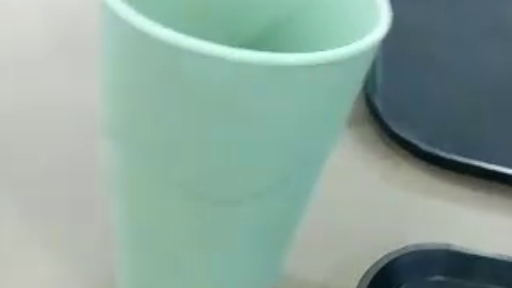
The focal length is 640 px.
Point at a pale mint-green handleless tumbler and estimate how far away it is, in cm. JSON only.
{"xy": [246, 30], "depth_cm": 22.9}
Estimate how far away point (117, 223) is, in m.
0.228
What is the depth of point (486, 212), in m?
0.381
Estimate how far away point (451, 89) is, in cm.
46.0
